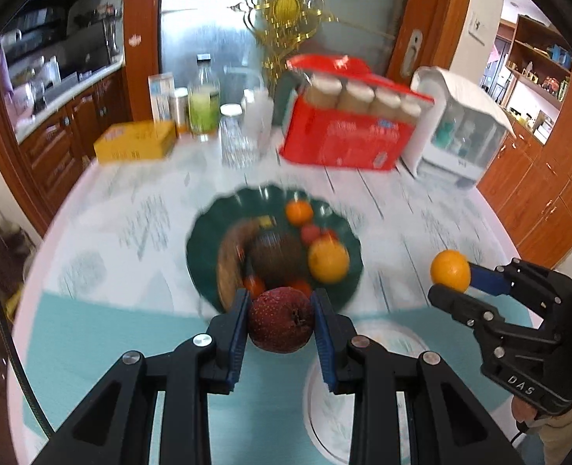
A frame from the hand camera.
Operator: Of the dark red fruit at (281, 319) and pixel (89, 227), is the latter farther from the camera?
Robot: Yes
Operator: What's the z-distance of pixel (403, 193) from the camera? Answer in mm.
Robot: Roughly 501 millimetres
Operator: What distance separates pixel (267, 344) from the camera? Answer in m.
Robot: Roughly 0.098 metres
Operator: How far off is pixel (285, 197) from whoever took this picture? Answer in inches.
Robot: Roughly 15.5 inches
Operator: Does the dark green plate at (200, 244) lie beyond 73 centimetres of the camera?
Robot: No
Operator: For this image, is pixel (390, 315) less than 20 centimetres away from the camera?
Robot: No
